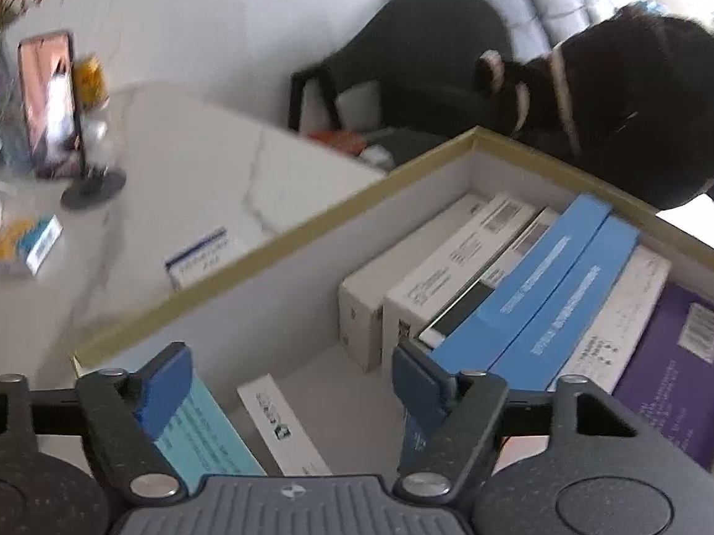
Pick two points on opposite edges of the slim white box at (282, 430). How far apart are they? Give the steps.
Physical size ~ 2.1 cm
Edges: (263, 443), (299, 421)
Size in pixels = sqrt((299 - 263)**2 + (443 - 421)**2) = 42 px
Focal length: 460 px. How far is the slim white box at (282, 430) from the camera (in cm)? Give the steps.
Distance = focal length * physical size / size in pixels = 460 * 2.1 / 42 = 23.0 cm
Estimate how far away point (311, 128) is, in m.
1.175
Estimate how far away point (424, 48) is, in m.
1.011
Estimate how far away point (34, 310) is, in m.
0.377
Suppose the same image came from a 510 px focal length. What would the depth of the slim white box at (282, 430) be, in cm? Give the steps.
Distance = focal length * physical size / size in pixels = 510 * 2.1 / 42 = 25.5 cm
